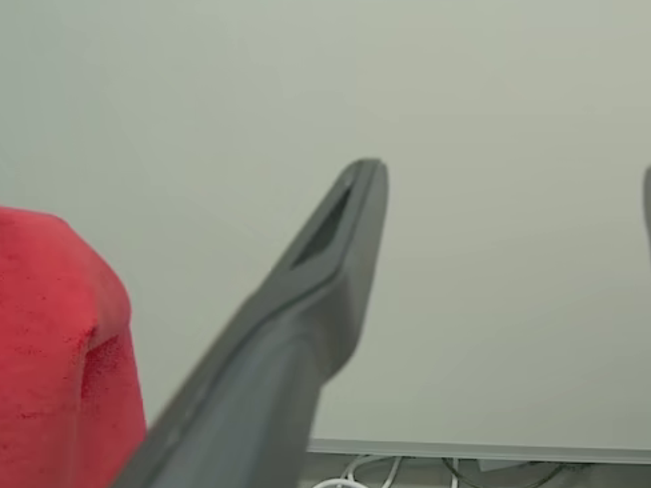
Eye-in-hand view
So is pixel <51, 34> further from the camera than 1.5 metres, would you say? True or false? false
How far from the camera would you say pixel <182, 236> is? 84.5 centimetres
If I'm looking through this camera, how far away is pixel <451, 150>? 69.8 centimetres
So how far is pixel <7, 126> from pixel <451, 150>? 51.3 centimetres
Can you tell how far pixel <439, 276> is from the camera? 76.1 centimetres
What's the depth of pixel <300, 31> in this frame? 70.3 centimetres
